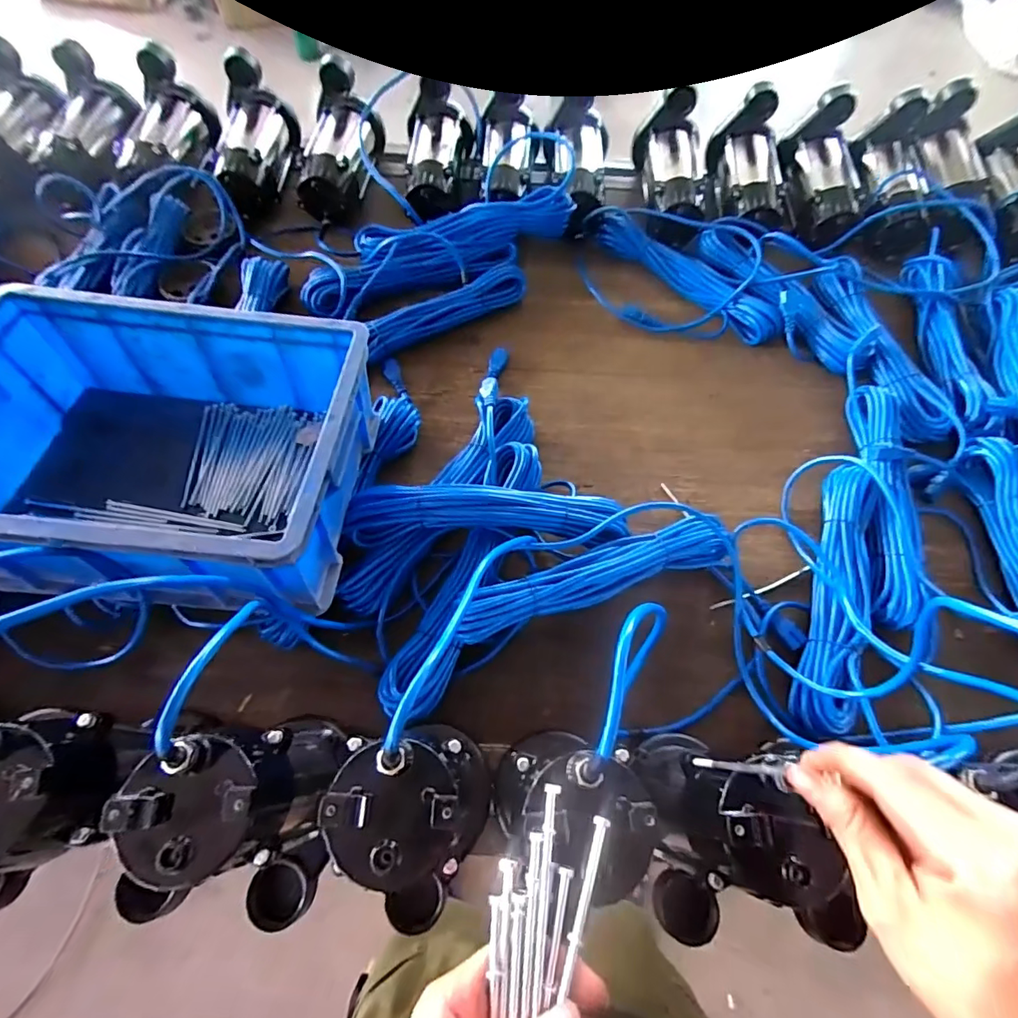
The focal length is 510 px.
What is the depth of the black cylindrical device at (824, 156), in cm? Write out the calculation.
Endpoints: (824, 92), (830, 243)
Actual size ≈ 26.9 cm
Size in pixels = √((830 - 824)² + (243 - 92)²) = 151 px
Distance = focal length · actual size / size in pixels = 510 · 26.9 / 151 = 90.9 cm
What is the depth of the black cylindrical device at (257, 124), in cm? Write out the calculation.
Endpoints: (260, 65), (244, 220)
Actual size ≈ 27.7 cm
Size in pixels = √((260 - 244)² + (220 - 65)²) = 156 px
Distance = focal length · actual size / size in pixels = 510 · 27.7 / 156 = 90.6 cm
